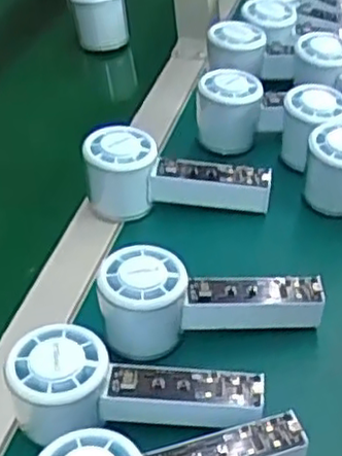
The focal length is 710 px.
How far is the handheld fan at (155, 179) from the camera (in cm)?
60.2
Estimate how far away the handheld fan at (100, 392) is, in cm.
44.5
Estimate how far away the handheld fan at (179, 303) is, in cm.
50.6
